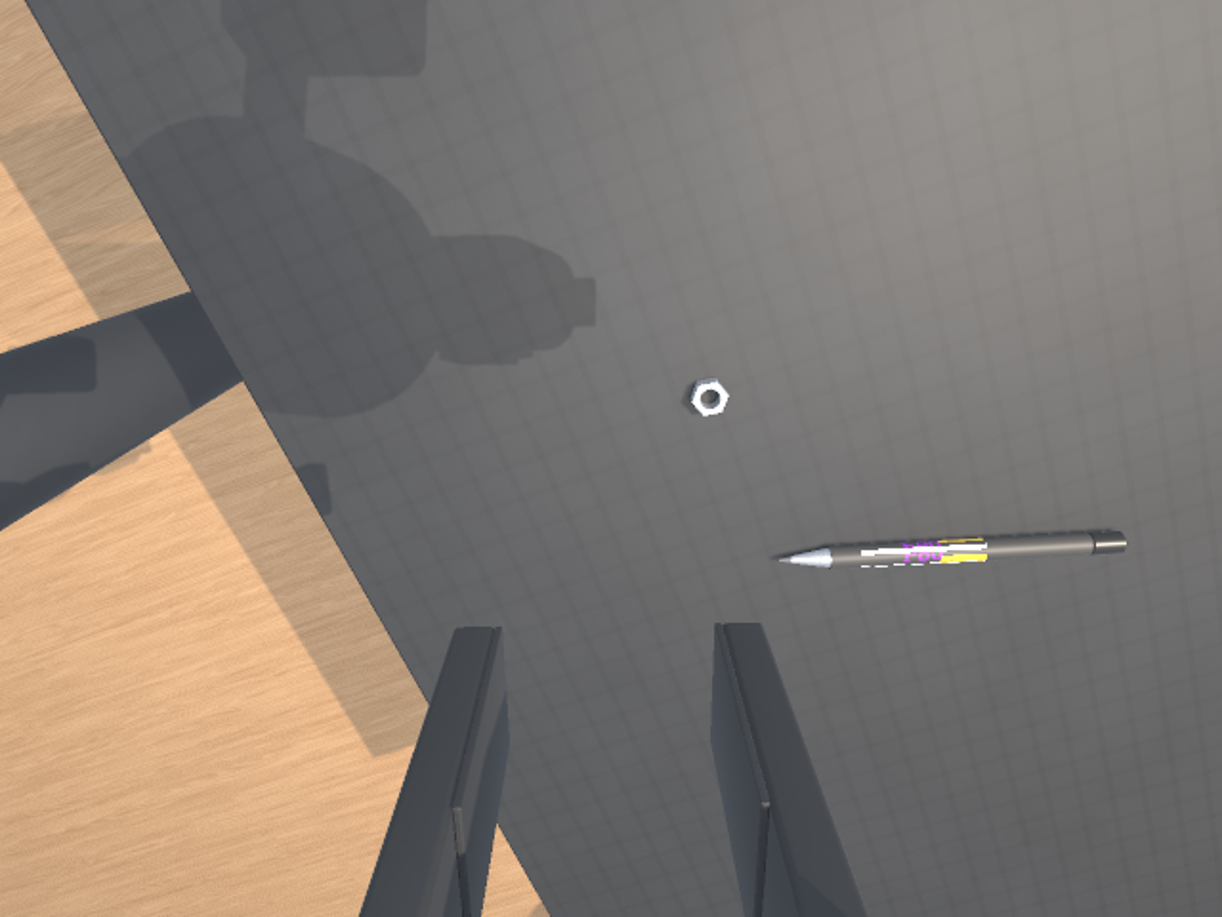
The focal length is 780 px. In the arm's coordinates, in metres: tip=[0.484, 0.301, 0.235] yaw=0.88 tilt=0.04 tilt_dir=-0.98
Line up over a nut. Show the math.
Nut: pixel (716, 404)
Going straight down, the gripper lands at: (610, 345)
Offset right in the image ≈ 0.043 m
Offset up in the image ≈ -0.023 m
Image right, in the arm's axes = (cos(yaw), sin(yaw)) = (cos(0.88), sin(0.88)) = (0.637, 0.771)
Image up, in the arm's axes = (-sin(yaw), cos(yaw)) = (-0.771, 0.637)
Move = offset right × image right + offset up × image up = 0.043 × (0.637, 0.771) + (-0.023) × (-0.771, 0.637) = (0.045, 0.019) m
New position = tip + move = (0.484, 0.301) + (0.045, 0.019) = (0.529, 0.320) m
Distance to move = √(0.045² + 0.019²) = 0.049 m
Already lined up (within 0.02 m)? 0.049 ≥ 0.02, so no
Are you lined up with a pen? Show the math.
Pen: pixel (965, 551)
Going straight down, the gripper lands at: (610, 345)
Offset right in the image ≈ 0.152 m
Offset up in the image ≈ -0.088 m
Image right, in the arm's axes = (cos(yaw), sin(yaw)) = (cos(0.88), sin(0.88)) = (0.637, 0.771)
Image up, in the arm's axes = (-sin(yaw), cos(yaw)) = (-0.771, 0.637)
Move = offset right × image right + offset up × image up = 0.152 × (0.637, 0.771) + (-0.088) × (-0.771, 0.637) = (0.165, 0.061) m
New position = tip + move = (0.484, 0.301) + (0.165, 0.061) = (0.649, 0.362) m
Distance to move = √(0.165² + 0.061²) = 0.176 m
Lined up (within 0.02 m)? 0.176 ≥ 0.02, so no
